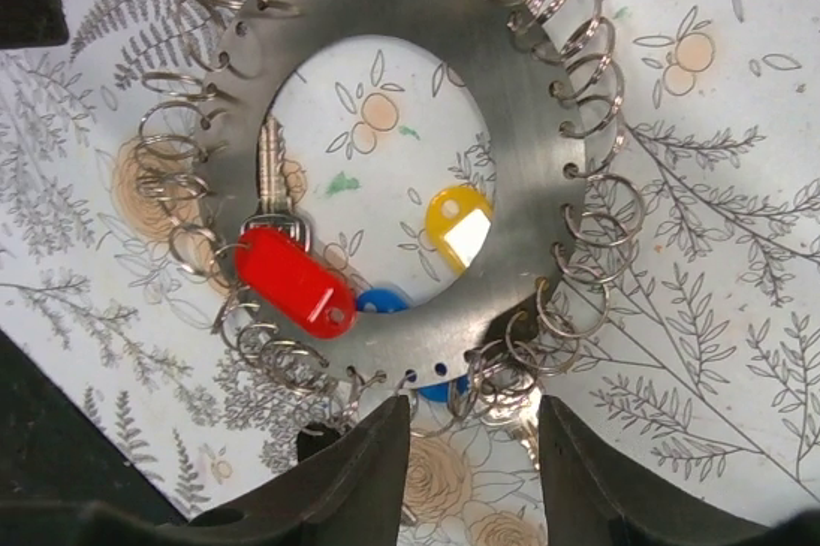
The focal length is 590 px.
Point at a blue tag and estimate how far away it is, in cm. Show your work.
Location: (379, 299)
Edge pixels: (356, 300), (406, 300)
Span in pixels = 406 − 356 = 50 px
Real span ≈ 1.7 cm
Depth = focal length × real span ÷ span in pixels = 590 × 1.7 ÷ 50 = 20.1 cm
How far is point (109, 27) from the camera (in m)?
0.207
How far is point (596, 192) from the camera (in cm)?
17.4
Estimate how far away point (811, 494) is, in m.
0.180
